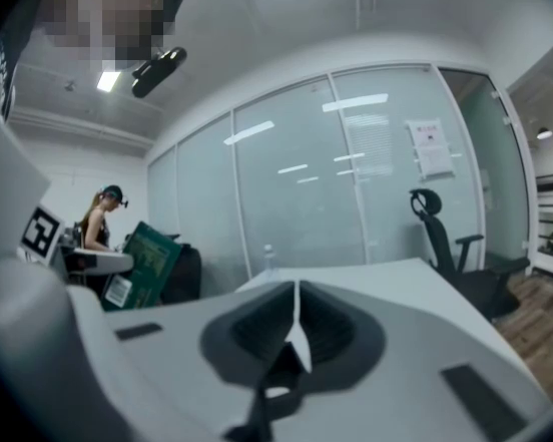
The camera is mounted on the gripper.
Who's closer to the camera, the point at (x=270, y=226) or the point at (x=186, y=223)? the point at (x=270, y=226)
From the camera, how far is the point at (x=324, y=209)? 1.143 m
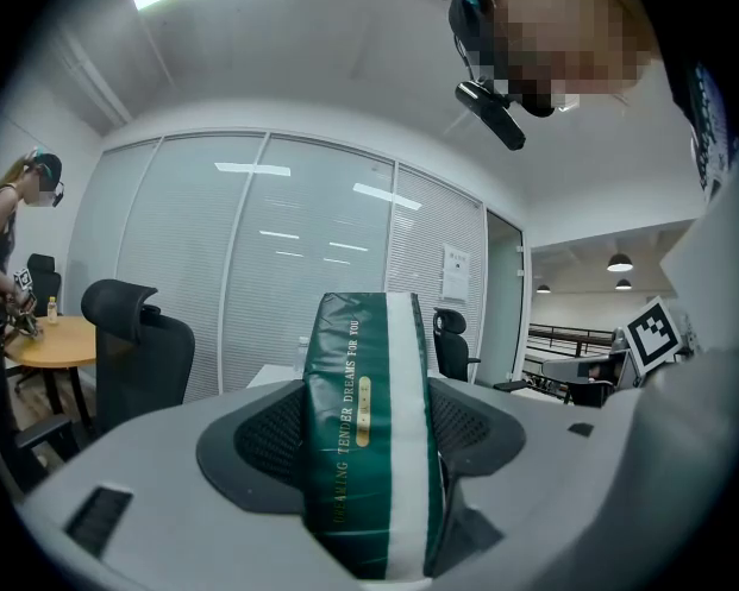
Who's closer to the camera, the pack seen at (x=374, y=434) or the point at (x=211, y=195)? the pack seen at (x=374, y=434)
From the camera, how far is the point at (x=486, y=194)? 1.737 m
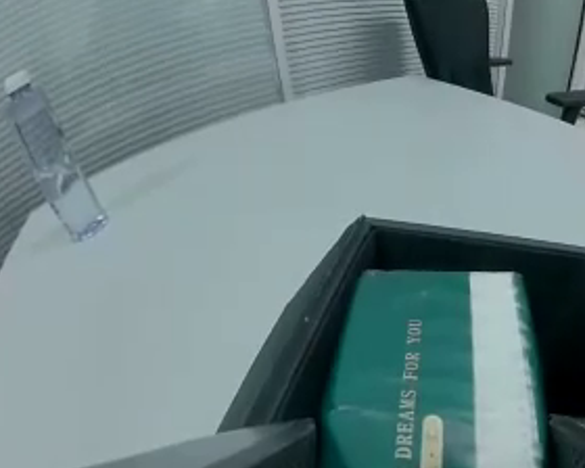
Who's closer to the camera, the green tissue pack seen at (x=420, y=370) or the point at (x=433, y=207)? the green tissue pack seen at (x=420, y=370)
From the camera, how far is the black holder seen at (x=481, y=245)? 0.123 m
